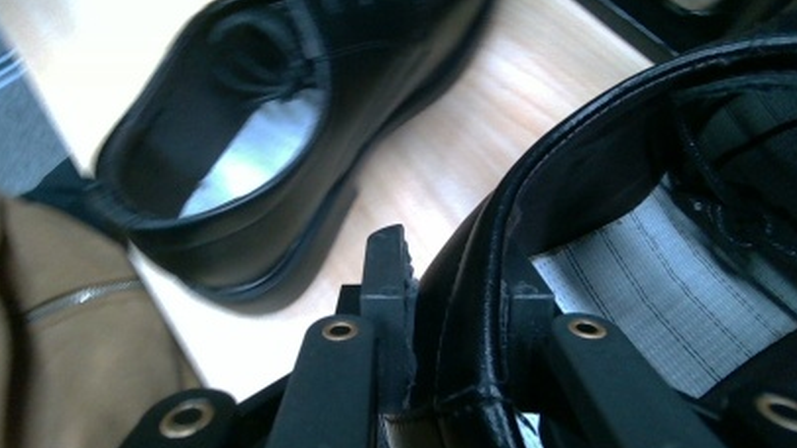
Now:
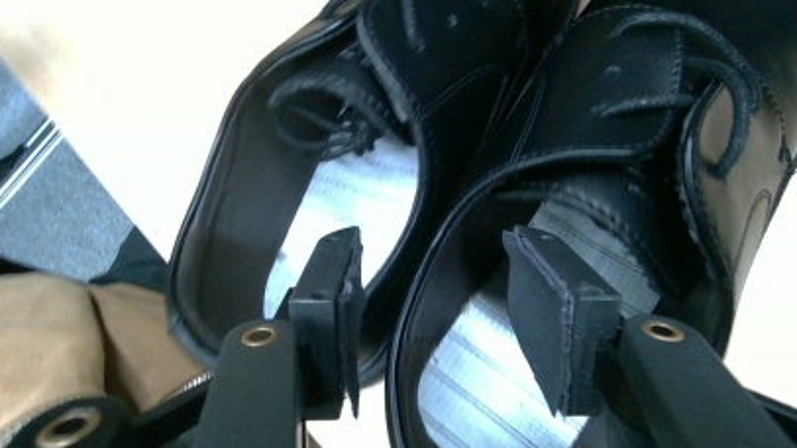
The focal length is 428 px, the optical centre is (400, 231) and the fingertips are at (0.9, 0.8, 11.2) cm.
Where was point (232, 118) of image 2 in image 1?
[183, 44]
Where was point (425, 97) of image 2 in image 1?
[335, 43]
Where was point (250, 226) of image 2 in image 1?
[179, 147]
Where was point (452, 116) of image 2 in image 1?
[353, 68]
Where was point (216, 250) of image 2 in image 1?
[144, 156]
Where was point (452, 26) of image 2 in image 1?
[364, 4]
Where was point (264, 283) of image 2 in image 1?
[182, 204]
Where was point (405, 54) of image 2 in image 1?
[321, 11]
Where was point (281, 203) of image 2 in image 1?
[211, 137]
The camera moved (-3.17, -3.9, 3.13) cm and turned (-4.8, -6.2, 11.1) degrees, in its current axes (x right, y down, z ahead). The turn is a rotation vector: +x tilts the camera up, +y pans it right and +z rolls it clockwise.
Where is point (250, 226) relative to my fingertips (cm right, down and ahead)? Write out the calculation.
In image 1: (179, 147)
Lens distortion: small
Corrected for the turn = (179, 147) rotated by (4.8, 6.2, -11.1) degrees = (217, 153)
Parallax in y = 153 - 226 = -73 px
Pixels from centre = 153 - 231 = -78 px
Depth = (focal length × move down - pixels from centre × move ahead) / parallax = (428 × (-3.9) - (-78) × 3.13) / (-73) = (-1669.2 - (-244.14)) / (-73) = -1425.06 / (-73) = 19.5 cm
Right of the camera = (x - centre x) × depth / focal length = (250 - 400) × 19.5 / 428 = -6.8 cm
Down from the camera = (y - centre y) × depth / focal length = (226 - 231) × 19.5 / 428 = -0.2 cm
Offset = (right, down, depth) - fingertips = (-6.8, -0.2, 19.5) - (0.9, 0.8, 11.2) = (-7.7, -1.0, 8.3) cm
Between the fingers? no
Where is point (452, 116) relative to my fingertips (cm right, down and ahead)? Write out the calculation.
In image 1: (353, 68)
Lens distortion: small
Corrected for the turn = (353, 68) rotated by (4.8, 6.2, -11.1) degrees = (364, 36)
Parallax in x = 364 - 452 = -88 px
Pixels from centre = 364 - 400 = -36 px
Depth = (focal length × move right - pixels from centre × move ahead) / parallax = (428 × (-3.17) - (-36) × 3.13) / (-88) = (-1356.76 - (-112.68)) / (-88) = -1244.08 / (-88) = 14.1 cm
Right of the camera = (x - centre x) × depth / focal length = (452 - 400) × 14.1 / 428 = 1.7 cm
Down from the camera = (y - centre y) × depth / focal length = (116 - 231) × 14.1 / 428 = -3.8 cm
Offset = (right, down, depth) - fingertips = (1.7, -3.8, 14.1) - (0.9, 0.8, 11.2) = (0.8, -4.6, 2.9) cm
Between the fingers? no
